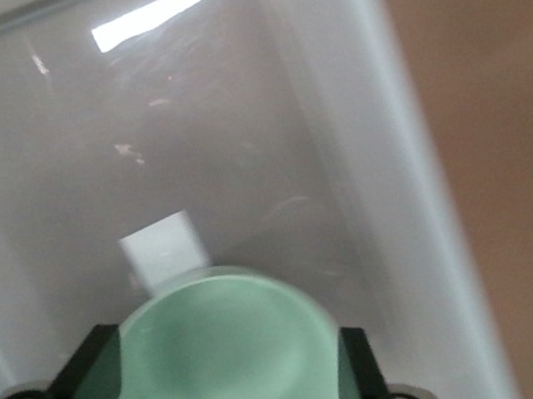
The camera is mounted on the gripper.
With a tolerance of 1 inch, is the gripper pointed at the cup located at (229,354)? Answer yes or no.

No

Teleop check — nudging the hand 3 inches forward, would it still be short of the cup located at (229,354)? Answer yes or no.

Yes

